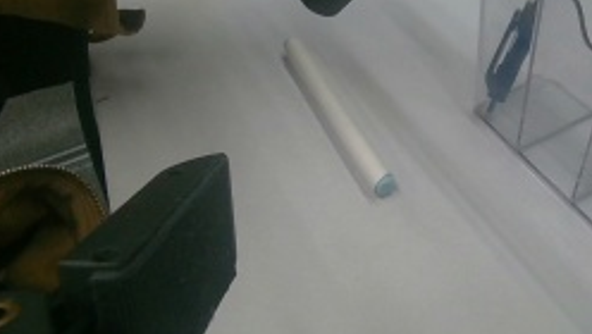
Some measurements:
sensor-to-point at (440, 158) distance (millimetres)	272
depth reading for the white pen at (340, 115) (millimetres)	293
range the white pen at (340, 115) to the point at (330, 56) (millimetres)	75
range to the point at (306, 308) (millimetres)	230
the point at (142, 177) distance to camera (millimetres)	305
